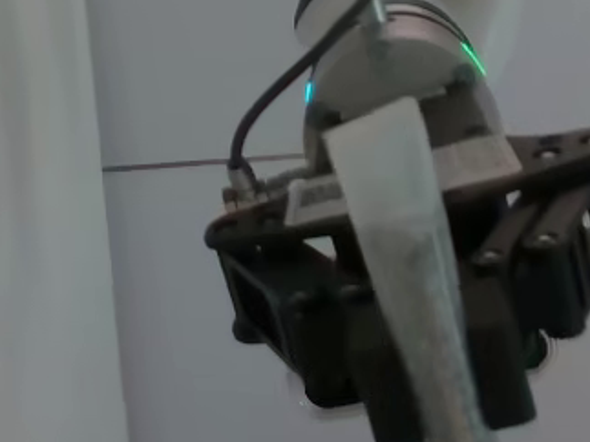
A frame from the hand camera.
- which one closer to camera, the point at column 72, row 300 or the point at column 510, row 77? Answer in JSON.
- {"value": "point at column 72, row 300"}
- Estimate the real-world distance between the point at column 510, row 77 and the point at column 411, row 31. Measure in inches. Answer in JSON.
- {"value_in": 16.4}
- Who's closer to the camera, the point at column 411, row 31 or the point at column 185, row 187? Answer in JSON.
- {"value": "point at column 411, row 31"}
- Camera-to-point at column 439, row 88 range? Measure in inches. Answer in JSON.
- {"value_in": 15.5}
